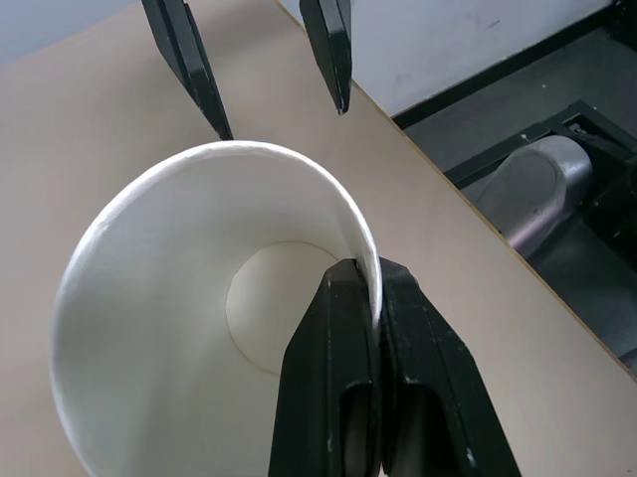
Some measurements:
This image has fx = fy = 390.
Pixel (93, 261) closer than 20 centimeters to the lens?
=> yes
Pixel (420, 298) closer than 11 centimeters to the lens?
=> yes
Pixel (418, 327) closer than 3 centimeters to the lens?
=> no
Pixel (432, 166) closer than 10 centimeters to the lens?
=> no
